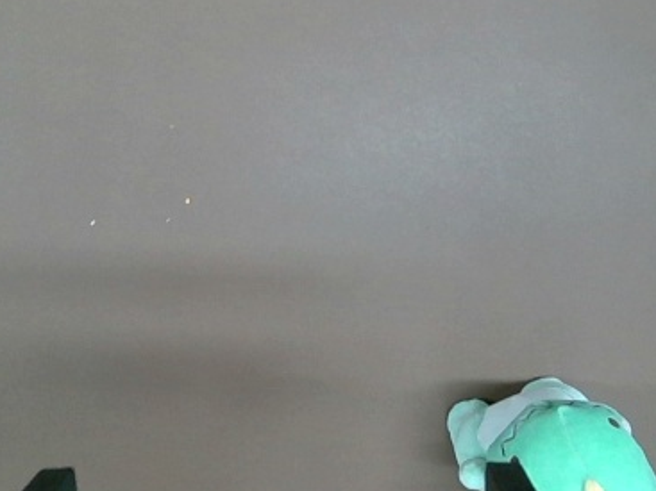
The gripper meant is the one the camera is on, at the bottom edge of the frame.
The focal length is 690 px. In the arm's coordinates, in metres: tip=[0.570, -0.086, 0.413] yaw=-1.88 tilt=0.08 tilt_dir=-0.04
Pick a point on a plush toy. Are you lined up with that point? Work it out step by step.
Plush toy: at (563, 470)
Spot straight below the gripper: (321, 278)
Offset right in the image: about 0.146 m
Offset up in the image: about -0.095 m
Image right, in the arm's axes = (cos(yaw), sin(yaw)) = (cos(-1.88), sin(-1.88)) = (-0.304, -0.953)
Image up, in the arm's axes = (-sin(yaw), cos(yaw)) = (0.953, -0.304)
Move = offset right * image right + offset up * image up = 0.146 * (-0.304, -0.953) + (-0.095) * (0.953, -0.304) = (-0.135, -0.110) m
Goal = tip + move = (0.570, -0.086) + (-0.135, -0.110) = (0.435, -0.196) m
Length of the move = sqrt((-0.135)^2 + (-0.110)^2) = 0.174 m
Lined up (within 0.02 m)? 0.174 >= 0.02, so no
